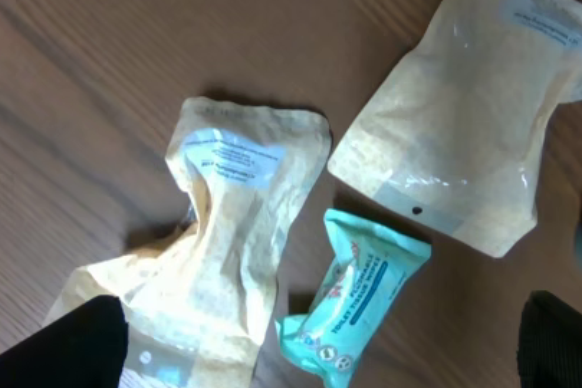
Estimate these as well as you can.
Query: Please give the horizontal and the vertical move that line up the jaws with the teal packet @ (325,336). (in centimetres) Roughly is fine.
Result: 2 cm right / 18 cm down
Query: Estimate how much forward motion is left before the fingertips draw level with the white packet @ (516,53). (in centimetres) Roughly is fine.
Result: ~25 cm
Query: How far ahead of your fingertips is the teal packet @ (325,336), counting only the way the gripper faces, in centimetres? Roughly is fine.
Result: ~17 cm
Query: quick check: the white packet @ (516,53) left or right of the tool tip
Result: right
